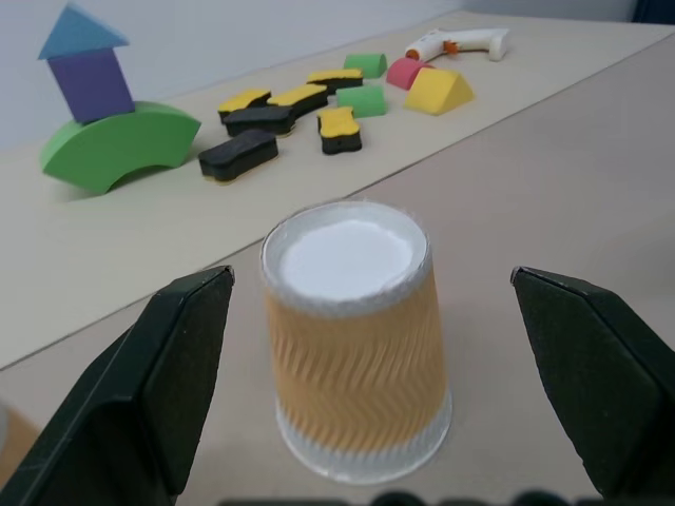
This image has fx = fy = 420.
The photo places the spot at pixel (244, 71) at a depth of 24.2 in.
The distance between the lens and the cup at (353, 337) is 4.7 in.
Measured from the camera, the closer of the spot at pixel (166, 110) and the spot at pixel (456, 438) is the spot at pixel (456, 438).
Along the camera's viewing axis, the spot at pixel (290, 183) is 13.2 in out.
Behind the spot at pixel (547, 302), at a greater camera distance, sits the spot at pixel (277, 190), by 9.4 in.
